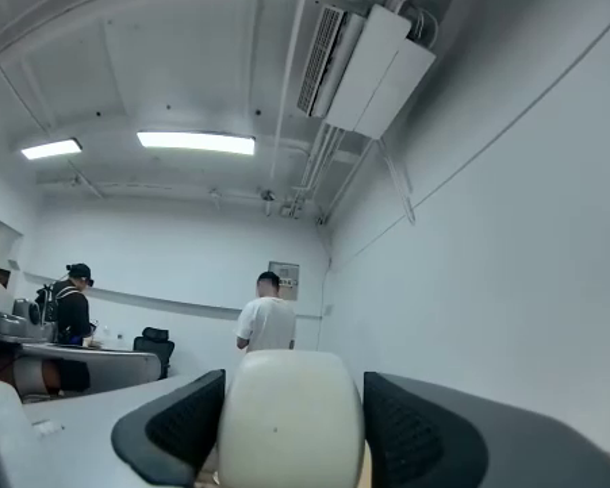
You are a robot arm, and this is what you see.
The 3D distance between the spot at pixel [455, 114] and the spot at pixel [198, 285] comes to 2.94 m.
Along the camera's viewing axis, the spot at pixel [198, 360] is 2.02 m out.
Between the spot at pixel [233, 116] and the spot at pixel [208, 316], the one that lies farther from the camera is the spot at pixel [208, 316].
The range from the camera to the spot at pixel [198, 285] is 2.34 m.
Measured from the camera, the farther of the spot at pixel [179, 334] and the spot at pixel [292, 207] is the spot at pixel [292, 207].
The direct distance between the spot at pixel [179, 334] and the spot at pixel [208, 316] works out to 0.44 m.
The spot at pixel [455, 114] is at a depth of 1.05 m.
As the crow flies, the spot at pixel [198, 360] to the spot at pixel [292, 207] is 2.31 m.
